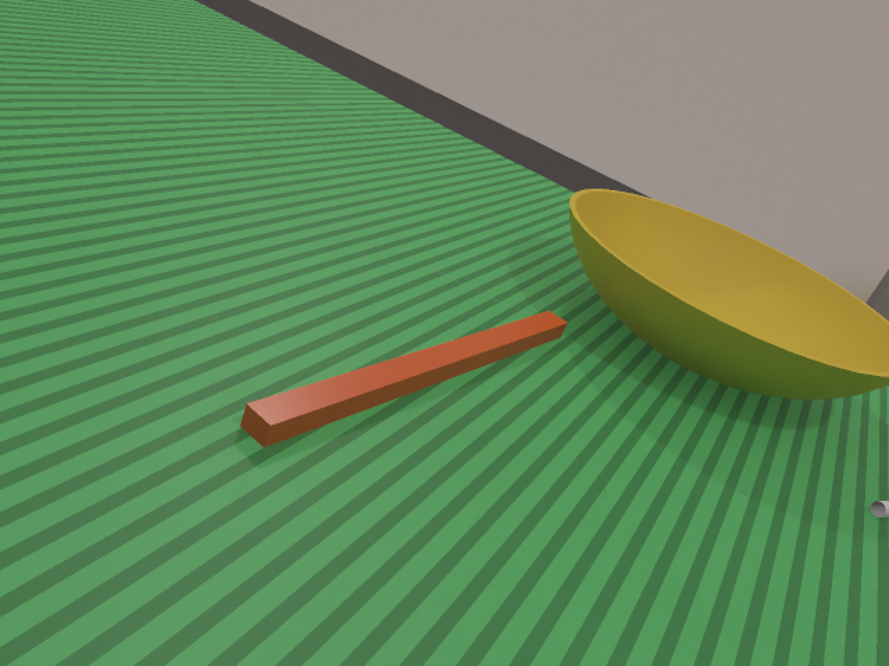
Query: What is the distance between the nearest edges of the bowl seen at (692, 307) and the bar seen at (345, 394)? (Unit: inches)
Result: 0.9
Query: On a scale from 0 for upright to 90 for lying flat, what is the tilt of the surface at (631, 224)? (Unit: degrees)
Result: 36
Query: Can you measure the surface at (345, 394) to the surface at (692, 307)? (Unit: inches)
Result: 5.8
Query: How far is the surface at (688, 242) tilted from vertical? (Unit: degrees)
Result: 36
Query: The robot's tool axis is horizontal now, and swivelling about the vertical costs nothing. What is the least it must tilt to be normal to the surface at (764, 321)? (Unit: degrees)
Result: 56
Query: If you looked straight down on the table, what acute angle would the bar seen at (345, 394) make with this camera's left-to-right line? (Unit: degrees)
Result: 51
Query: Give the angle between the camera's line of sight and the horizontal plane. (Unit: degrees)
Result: 26
